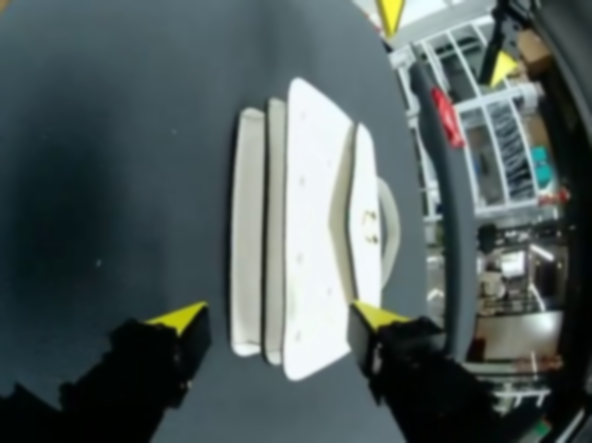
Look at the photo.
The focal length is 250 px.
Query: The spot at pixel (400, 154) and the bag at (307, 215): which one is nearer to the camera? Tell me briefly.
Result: The bag at (307, 215) sits closer.
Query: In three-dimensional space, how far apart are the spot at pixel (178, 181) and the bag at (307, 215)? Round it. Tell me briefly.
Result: Approximately 0.09 m.
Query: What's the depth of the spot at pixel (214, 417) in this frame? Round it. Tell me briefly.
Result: It's roughly 0.15 m from the lens.
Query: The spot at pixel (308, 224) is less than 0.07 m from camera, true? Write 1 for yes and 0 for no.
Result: 0
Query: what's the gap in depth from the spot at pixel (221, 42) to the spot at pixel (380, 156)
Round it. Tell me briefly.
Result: About 0.19 m further away.
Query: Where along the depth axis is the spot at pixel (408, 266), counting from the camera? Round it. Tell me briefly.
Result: Roughly 0.40 m from the viewpoint.
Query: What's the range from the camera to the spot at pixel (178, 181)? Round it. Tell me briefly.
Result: Somewhere near 0.16 m.
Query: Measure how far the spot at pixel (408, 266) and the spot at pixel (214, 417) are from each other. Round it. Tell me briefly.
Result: roughly 0.37 m
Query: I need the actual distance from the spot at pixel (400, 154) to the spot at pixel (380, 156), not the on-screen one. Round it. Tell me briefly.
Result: I get 0.10 m.
